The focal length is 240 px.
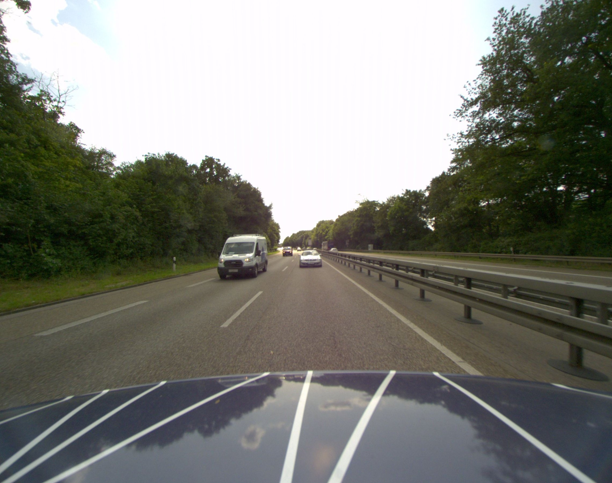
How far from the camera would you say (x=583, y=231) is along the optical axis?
1680cm

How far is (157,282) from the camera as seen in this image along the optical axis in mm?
13505

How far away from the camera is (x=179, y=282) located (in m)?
13.4

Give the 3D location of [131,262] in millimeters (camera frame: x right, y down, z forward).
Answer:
(-11655, 1415, 16638)

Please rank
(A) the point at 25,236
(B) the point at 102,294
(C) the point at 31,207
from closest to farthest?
(B) the point at 102,294, (A) the point at 25,236, (C) the point at 31,207

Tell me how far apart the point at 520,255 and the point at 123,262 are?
31300mm

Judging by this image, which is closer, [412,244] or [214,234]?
[214,234]

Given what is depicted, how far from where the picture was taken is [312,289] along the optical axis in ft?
32.5

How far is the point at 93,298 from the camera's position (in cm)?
950

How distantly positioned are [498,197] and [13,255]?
107 ft

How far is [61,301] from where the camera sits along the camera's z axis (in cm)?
855

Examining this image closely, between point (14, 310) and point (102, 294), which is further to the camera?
point (102, 294)

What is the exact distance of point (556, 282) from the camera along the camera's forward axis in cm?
1140

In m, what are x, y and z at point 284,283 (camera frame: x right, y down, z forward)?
(-1.00, 2.00, 11.59)

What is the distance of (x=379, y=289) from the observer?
945 cm

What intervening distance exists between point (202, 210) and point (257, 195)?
77.6 ft

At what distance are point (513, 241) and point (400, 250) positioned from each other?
2613 cm

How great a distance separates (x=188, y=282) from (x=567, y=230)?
86.5ft

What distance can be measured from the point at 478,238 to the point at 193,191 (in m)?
30.5

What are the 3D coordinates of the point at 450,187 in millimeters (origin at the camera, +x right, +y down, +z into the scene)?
(20576, -7647, 34554)

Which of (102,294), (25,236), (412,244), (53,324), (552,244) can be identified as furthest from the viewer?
(412,244)

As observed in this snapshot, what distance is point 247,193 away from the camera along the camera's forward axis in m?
45.7

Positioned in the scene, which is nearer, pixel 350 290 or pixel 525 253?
pixel 350 290
